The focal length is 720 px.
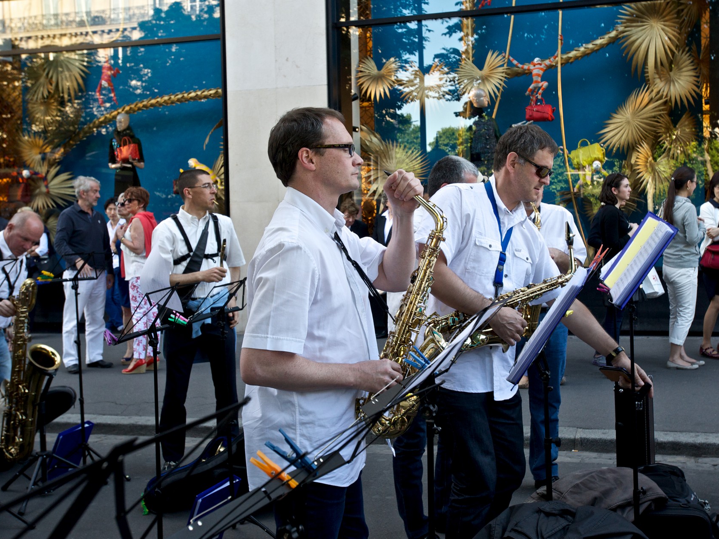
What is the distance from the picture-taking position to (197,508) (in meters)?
4.00

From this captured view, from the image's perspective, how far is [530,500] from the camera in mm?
3690

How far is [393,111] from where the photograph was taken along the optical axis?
9.72 metres

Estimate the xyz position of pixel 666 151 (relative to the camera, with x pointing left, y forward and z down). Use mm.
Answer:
(-3804, 8964, -1463)

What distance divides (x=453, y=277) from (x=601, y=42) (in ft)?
23.5

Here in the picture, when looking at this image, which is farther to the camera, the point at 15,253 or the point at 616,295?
the point at 15,253

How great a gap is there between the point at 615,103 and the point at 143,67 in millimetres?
6631

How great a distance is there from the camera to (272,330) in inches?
86.2

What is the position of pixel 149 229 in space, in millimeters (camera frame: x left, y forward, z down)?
(2188, 7504, -420)

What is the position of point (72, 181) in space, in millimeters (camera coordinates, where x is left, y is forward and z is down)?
(4351, 10899, -1340)

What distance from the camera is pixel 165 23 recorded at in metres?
10.4

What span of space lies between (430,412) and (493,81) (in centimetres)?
774

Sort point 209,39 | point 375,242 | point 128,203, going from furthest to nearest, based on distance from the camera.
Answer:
1. point 209,39
2. point 128,203
3. point 375,242

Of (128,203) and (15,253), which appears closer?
(15,253)

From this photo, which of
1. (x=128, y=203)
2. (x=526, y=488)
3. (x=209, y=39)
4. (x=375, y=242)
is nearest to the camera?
(x=375, y=242)

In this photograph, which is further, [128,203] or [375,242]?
[128,203]

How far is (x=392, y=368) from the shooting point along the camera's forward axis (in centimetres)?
231

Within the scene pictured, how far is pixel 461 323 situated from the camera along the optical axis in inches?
127

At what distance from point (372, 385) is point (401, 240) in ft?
2.39

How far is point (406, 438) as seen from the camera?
12.6 ft

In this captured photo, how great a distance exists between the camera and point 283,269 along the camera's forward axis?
7.29 feet

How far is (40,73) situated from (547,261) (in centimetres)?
971

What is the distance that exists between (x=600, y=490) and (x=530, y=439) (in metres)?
1.42
